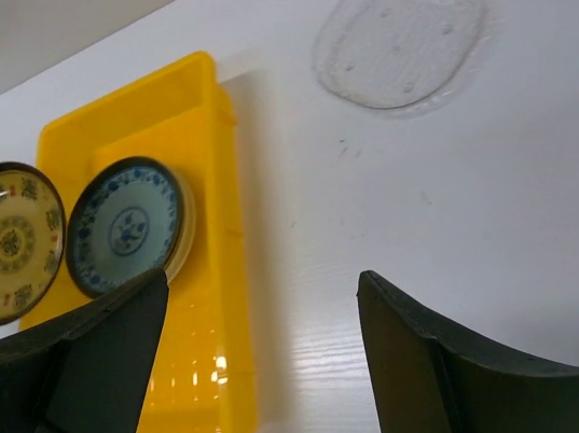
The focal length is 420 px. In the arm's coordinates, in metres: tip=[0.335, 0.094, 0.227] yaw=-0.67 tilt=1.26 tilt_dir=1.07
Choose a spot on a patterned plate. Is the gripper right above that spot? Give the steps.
Patterned plate: at (0, 233)
Spot straight below the gripper: (397, 332)
Gap right in the picture ≈ -0.329 m
Gap up in the picture ≈ 0.092 m
Picture right, in the arm's axes = (cos(yaw), sin(yaw)) = (cos(-0.67), sin(-0.67)) = (0.784, -0.621)
Picture up, in the arm's axes = (-sin(yaw), cos(yaw)) = (0.621, 0.784)
Move = gap right × picture right + gap up × picture up = -0.329 × (0.784, -0.621) + 0.092 × (0.621, 0.784) = (-0.201, 0.276) m
Target = tip + move = (0.335, 0.094) + (-0.201, 0.276) = (0.134, 0.370) m
Distance to move = √((-0.201)² + 0.276²) = 0.341 m
Lined up (within 0.02 m)? 0.341 ≥ 0.02, so no
